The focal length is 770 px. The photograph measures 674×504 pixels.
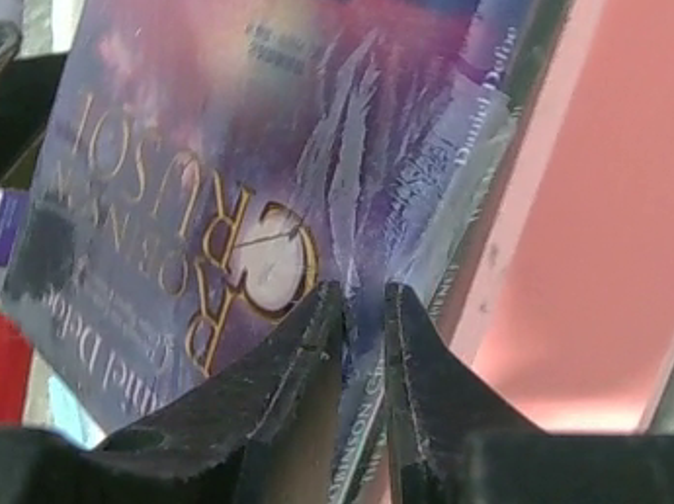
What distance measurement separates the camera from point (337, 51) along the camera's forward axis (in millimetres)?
175

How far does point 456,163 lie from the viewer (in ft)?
0.556

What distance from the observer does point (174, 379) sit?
0.198 m

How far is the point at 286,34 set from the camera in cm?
18.3

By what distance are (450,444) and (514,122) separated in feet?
0.394

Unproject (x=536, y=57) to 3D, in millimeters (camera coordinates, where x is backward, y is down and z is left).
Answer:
(-175, -46, -47)

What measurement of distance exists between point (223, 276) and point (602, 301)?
0.723ft

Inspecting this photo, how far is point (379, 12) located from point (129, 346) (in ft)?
0.364

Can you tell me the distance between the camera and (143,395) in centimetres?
20.7

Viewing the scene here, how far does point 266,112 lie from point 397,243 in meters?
0.046

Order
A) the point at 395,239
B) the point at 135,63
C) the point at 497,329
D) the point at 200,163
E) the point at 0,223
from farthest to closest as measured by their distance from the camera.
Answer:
the point at 0,223 > the point at 497,329 > the point at 135,63 > the point at 200,163 > the point at 395,239

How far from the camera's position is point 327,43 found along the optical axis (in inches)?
6.94

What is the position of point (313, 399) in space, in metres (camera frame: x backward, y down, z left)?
(-0.106, 0.020, 0.003)

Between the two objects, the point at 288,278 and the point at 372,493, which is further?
the point at 372,493

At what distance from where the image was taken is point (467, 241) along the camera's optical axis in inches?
7.41

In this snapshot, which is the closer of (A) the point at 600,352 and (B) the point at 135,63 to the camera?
(B) the point at 135,63

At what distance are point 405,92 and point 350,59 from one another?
16mm

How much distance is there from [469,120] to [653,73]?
8.41 inches

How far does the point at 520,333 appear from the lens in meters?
0.378

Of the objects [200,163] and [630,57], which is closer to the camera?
[200,163]

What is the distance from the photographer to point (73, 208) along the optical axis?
0.242 metres

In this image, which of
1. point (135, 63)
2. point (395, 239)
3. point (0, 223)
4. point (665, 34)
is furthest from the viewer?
point (0, 223)

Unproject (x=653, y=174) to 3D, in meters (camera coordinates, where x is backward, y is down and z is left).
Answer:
(-0.337, -0.035, -0.143)
